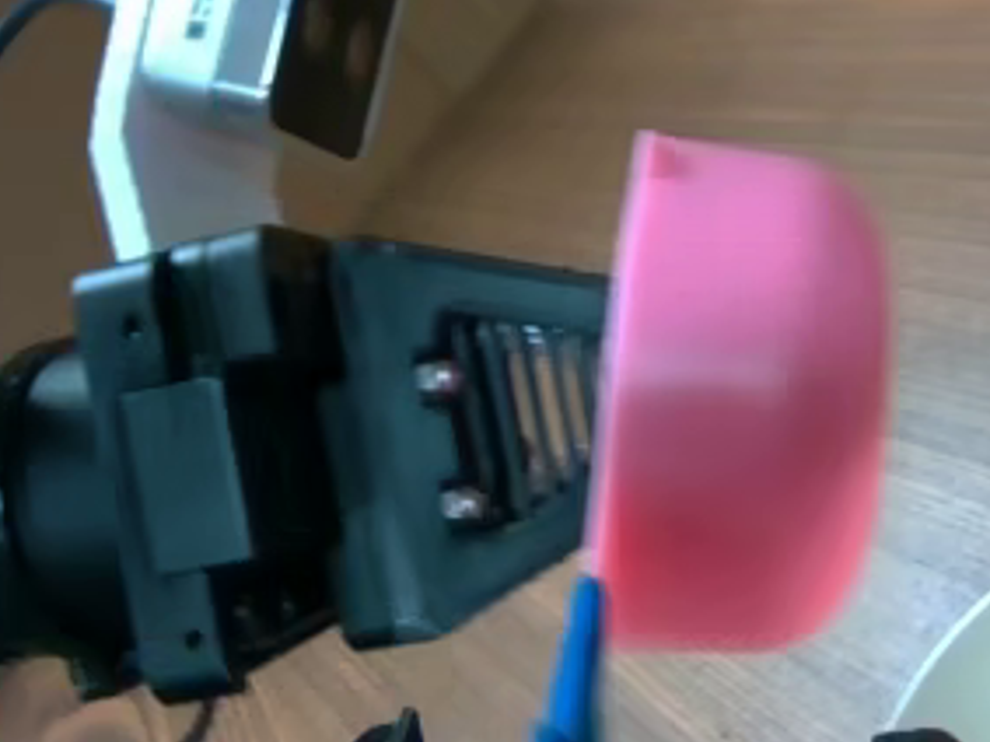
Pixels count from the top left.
The true length of the pink scoop, not its pixel size, is 0.065m.
In camera coordinates, the pink scoop has a depth of 0.133m.
